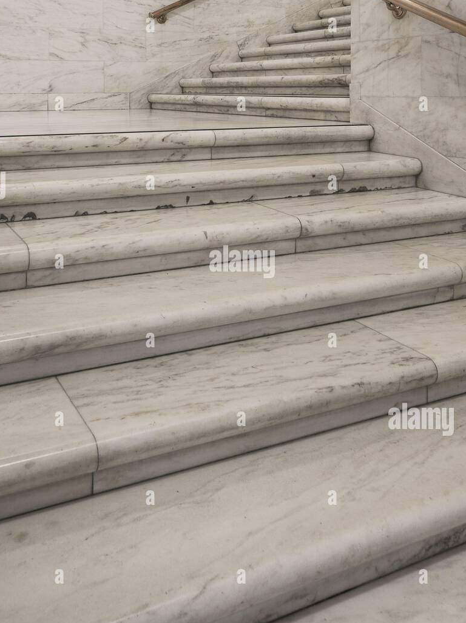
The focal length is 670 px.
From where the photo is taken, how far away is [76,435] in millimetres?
1654

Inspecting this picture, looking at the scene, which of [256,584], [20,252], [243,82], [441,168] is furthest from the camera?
[243,82]

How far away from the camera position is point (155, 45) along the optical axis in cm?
638

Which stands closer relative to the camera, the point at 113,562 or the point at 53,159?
the point at 113,562

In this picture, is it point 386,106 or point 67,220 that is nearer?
point 67,220

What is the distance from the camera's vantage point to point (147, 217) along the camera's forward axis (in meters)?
2.79

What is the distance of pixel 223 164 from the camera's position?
335cm

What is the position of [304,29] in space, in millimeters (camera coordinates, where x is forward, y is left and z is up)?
(6496, -706, 2768)

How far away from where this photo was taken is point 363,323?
2415 millimetres

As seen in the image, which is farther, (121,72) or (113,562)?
(121,72)

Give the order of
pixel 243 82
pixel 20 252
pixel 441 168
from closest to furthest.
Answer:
pixel 20 252 → pixel 441 168 → pixel 243 82

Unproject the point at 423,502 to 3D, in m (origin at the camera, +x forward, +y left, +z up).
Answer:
(1.66, -0.47, -0.47)

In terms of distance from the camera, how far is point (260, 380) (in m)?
1.96

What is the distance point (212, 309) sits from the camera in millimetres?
2148

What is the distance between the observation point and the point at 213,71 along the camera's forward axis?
654 cm

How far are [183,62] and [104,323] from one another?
17.1 feet

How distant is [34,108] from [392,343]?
486 cm

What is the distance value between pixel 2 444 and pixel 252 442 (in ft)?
2.17

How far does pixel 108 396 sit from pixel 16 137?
1.70m

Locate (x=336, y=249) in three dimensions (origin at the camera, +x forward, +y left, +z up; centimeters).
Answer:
(285, -44, 26)

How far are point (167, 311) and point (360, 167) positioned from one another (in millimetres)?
1638

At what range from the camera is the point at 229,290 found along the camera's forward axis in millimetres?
2300

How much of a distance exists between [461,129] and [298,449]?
2.06 metres
